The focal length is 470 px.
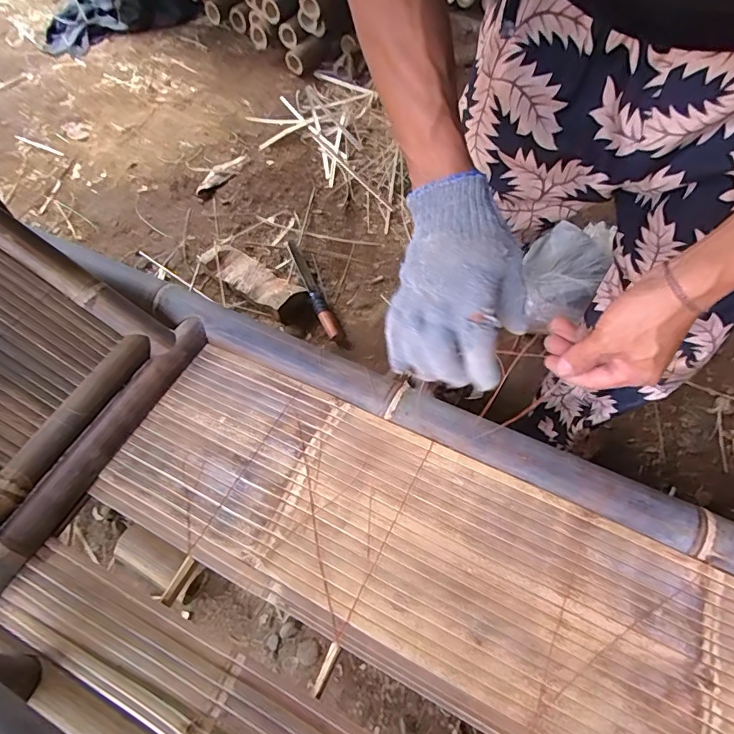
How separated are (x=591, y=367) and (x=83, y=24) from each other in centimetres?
249.8

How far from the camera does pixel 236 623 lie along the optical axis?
83.5cm

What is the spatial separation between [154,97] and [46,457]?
155.9 cm

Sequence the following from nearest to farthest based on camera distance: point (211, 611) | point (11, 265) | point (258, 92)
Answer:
point (11, 265)
point (211, 611)
point (258, 92)

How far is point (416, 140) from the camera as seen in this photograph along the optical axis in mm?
390

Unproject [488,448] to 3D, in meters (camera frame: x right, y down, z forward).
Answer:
(0.165, 0.111, 0.648)

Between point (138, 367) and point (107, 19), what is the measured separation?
1.993 meters

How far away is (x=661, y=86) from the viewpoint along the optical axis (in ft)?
1.531

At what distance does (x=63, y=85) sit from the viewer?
177.9 centimetres

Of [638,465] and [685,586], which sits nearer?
[685,586]

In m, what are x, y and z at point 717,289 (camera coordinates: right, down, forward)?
(0.246, -0.054, 0.339)

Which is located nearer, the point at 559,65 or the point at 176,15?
the point at 559,65

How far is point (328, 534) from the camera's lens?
60.2 cm

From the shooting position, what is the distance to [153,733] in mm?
496

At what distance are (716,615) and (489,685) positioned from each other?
280 mm

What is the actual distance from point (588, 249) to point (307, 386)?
0.797m

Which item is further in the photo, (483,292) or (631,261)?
(631,261)

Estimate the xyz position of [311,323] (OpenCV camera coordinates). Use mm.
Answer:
(-142, -111, 1214)

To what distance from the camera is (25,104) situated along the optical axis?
1.687 m

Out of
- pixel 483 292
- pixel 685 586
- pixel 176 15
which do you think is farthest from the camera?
pixel 176 15

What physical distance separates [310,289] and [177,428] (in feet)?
2.023

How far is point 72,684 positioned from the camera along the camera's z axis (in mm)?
512

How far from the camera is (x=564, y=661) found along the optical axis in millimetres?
526
